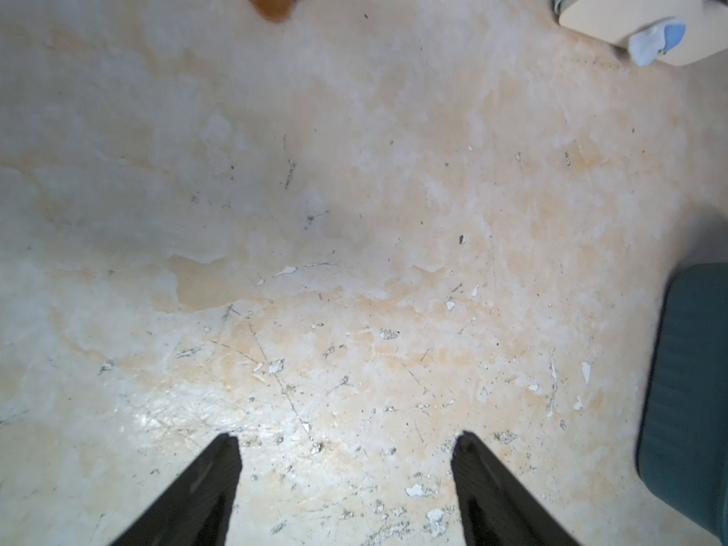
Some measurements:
Query: Along the approach direction, how far must the gripper still advance to reach the box at (x=705, y=378), in centimetres? Number only.
Result: 13.3
Query: Sideways distance, fingertips to the box at (x=705, y=378), in centimetres?
Result: right 30.1
